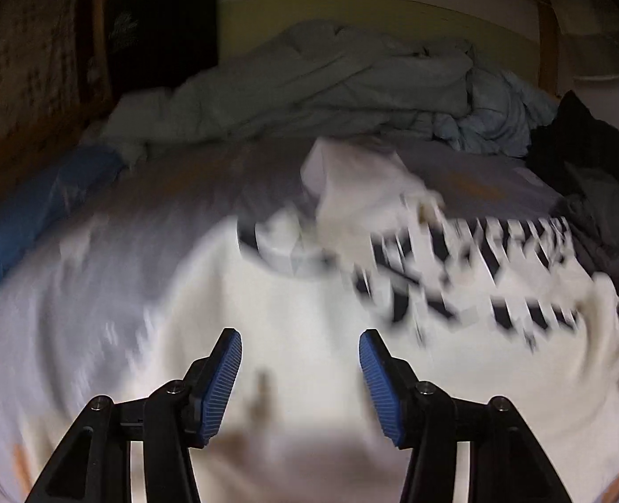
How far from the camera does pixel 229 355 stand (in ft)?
0.325

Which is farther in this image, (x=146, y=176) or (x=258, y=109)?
(x=258, y=109)

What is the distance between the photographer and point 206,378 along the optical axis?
0.079 meters

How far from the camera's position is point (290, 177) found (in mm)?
495

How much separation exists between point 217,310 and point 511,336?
0.227 m

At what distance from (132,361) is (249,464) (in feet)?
0.438

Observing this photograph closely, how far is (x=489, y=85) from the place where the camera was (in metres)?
0.600

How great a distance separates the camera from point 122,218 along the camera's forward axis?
0.384 metres

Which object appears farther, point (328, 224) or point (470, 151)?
point (470, 151)

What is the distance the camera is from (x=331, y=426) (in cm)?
13.6

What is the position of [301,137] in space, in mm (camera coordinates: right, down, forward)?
(-19, -313, 702)

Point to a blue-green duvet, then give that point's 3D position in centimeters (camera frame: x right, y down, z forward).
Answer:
(322, 88), at (3.6, -41.6, 60.8)

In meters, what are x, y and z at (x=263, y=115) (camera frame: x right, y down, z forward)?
(-0.120, -0.366, 0.661)

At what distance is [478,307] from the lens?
0.192 meters

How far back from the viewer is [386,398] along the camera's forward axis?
7.8 cm

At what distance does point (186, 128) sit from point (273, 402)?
0.746 metres

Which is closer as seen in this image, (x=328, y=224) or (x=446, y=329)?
(x=446, y=329)

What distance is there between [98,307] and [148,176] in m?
0.428
